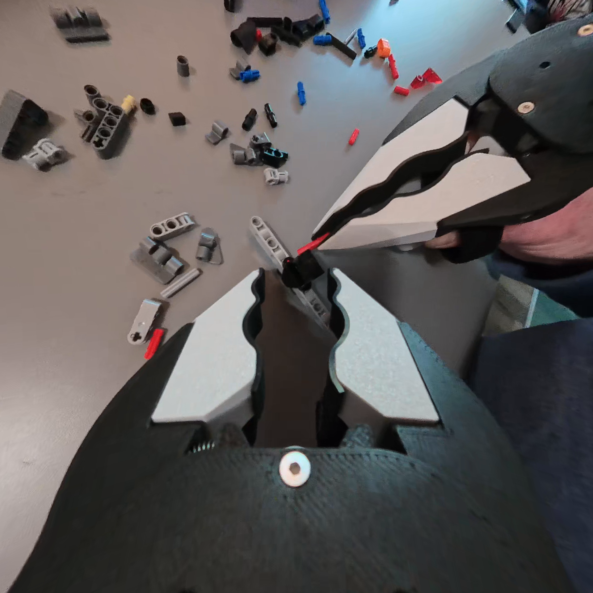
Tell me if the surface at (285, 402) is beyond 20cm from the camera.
no
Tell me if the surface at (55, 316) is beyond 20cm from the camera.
no
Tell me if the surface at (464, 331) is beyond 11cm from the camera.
yes
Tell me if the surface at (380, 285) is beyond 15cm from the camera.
yes
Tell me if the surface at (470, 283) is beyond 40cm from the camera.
no
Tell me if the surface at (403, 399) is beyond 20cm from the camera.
no
